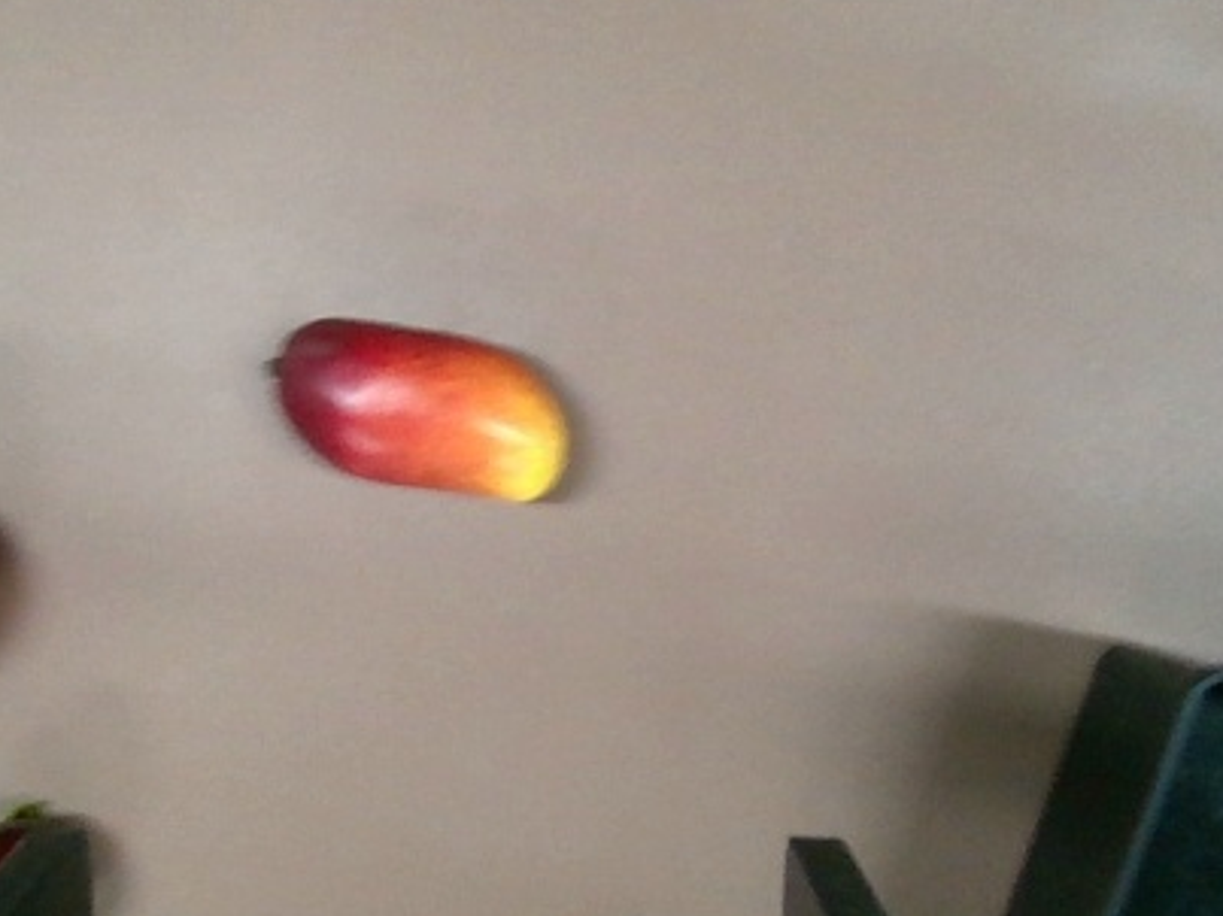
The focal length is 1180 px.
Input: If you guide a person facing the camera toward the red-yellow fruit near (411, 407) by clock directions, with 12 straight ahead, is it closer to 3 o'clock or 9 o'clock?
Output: 3 o'clock
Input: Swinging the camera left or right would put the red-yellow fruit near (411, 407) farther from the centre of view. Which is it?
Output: Right
